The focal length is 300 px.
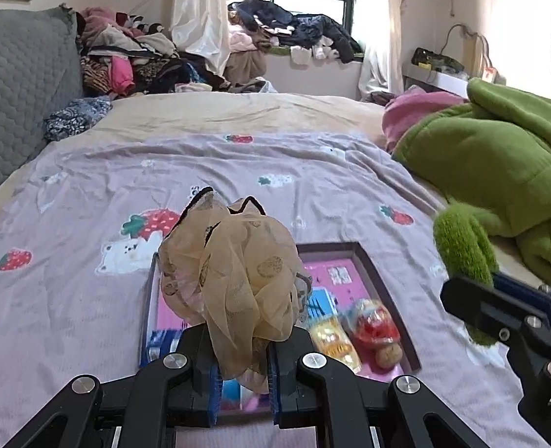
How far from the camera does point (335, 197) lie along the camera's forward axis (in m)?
0.59

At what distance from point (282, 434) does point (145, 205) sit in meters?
0.44

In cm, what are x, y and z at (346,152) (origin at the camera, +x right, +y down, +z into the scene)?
(19.3, -19.0, 77.6)

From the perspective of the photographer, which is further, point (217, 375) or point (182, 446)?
point (182, 446)

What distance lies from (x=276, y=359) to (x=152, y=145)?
742 millimetres

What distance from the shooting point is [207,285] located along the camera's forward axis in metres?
0.08

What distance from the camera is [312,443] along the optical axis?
236 millimetres

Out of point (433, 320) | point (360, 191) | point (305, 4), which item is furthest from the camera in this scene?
point (305, 4)

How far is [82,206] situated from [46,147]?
0.61m

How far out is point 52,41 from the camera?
2.850 feet

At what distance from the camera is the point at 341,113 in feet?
4.01

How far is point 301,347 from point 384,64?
2.87m

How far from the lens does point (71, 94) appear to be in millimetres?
1087

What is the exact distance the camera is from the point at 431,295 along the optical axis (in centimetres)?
40.4

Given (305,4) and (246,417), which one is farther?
(305,4)

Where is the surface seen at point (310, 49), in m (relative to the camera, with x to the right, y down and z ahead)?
(0.345, -1.567, 2.393)

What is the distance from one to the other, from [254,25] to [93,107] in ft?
6.14

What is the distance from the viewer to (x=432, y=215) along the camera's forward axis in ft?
1.84

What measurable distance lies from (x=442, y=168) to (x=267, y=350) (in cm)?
72.8

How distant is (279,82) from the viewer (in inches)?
98.50

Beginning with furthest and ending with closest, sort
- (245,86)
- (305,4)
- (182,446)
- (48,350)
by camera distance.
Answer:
(305,4) > (245,86) > (48,350) > (182,446)

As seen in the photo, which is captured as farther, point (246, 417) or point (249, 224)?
point (246, 417)

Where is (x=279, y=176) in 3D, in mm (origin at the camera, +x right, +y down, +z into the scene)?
(10, -103, 650)
